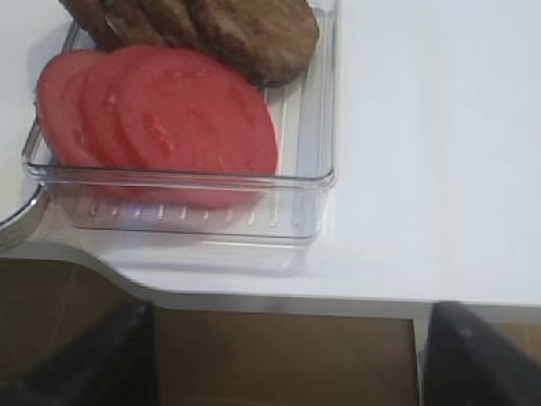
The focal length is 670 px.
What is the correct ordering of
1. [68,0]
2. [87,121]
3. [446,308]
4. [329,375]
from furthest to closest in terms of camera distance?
[329,375] → [68,0] → [87,121] → [446,308]

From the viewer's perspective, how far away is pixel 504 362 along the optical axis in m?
0.093

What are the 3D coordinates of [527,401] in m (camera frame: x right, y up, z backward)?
(0.032, -0.024, -0.082)

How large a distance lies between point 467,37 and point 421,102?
6.4 centimetres

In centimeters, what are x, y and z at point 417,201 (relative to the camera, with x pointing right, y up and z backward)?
(7.3, 0.1, -33.1)

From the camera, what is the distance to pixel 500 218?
0.323m

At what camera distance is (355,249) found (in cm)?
31.5

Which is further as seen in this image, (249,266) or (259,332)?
(259,332)

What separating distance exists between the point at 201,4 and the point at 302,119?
0.079m

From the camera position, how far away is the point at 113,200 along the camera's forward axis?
0.306 metres

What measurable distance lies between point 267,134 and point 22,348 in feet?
3.459

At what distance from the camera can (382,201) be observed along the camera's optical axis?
1.087 feet

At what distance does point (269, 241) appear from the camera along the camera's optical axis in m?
0.317

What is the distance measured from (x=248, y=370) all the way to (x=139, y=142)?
3.147 ft

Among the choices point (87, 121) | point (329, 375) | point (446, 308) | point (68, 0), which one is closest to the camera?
point (446, 308)

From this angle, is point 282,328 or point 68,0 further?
point 282,328

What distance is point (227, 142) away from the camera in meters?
0.324

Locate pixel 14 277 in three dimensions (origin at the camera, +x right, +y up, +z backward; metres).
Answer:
(-0.500, -0.146, -1.339)

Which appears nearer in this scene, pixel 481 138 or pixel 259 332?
pixel 481 138

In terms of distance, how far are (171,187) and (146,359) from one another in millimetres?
171

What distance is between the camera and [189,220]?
315mm

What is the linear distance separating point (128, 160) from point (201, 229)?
0.049 metres

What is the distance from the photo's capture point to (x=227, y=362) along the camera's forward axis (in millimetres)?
1209
